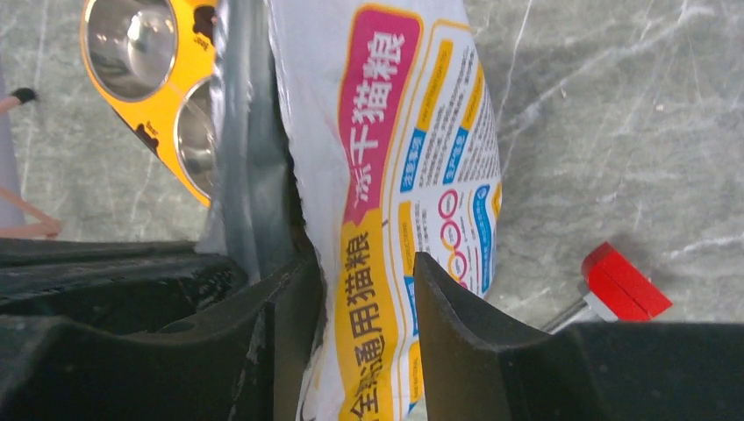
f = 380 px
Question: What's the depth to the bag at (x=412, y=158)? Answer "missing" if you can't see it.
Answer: 7.4 inches

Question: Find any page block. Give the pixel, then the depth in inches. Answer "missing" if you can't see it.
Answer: missing

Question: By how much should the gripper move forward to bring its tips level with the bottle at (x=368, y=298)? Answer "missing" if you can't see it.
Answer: missing

